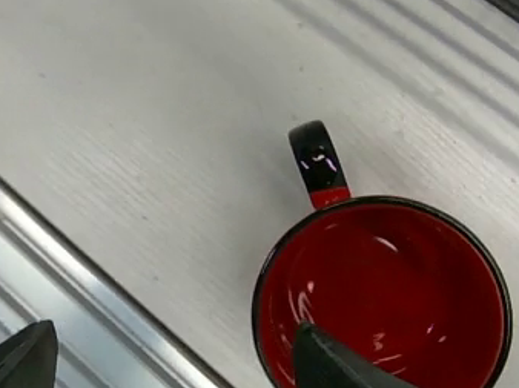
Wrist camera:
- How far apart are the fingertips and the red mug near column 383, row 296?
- 6.5 inches
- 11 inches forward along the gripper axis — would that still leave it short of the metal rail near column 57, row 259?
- no
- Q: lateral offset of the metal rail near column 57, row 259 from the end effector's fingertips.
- 2.5 inches left
